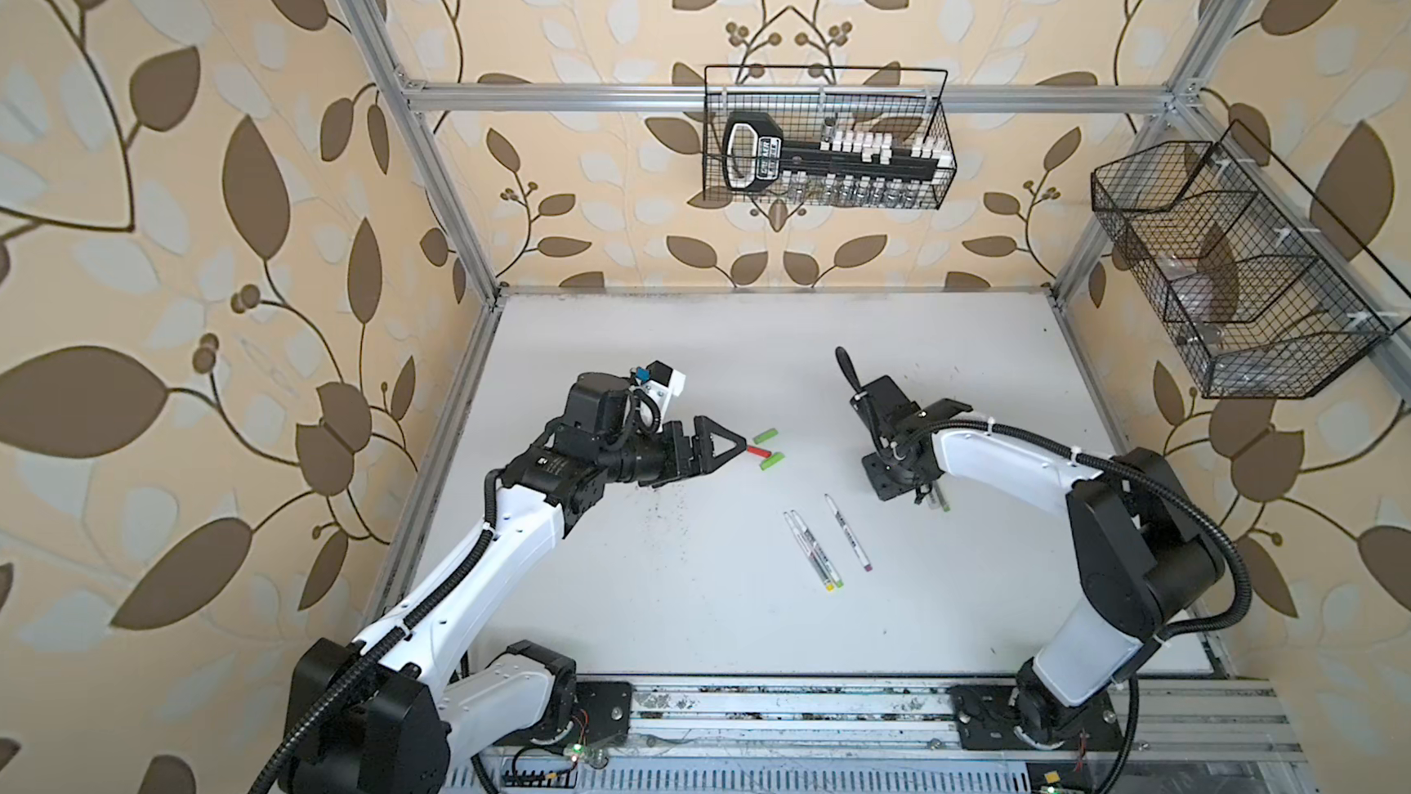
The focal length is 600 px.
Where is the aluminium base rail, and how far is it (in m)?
(679, 738), 0.740 m
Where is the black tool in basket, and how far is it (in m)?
(758, 154), 0.860 m
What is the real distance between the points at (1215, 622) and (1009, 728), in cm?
37.3
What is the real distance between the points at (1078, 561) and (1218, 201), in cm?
61.7
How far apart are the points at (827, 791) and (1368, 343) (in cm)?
75.9
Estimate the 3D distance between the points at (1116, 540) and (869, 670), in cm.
43.7
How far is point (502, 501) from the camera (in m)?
0.545
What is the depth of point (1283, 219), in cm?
72.2
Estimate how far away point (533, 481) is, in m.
0.571
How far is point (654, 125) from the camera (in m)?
1.010
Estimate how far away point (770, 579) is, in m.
0.868
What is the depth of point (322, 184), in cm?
80.9
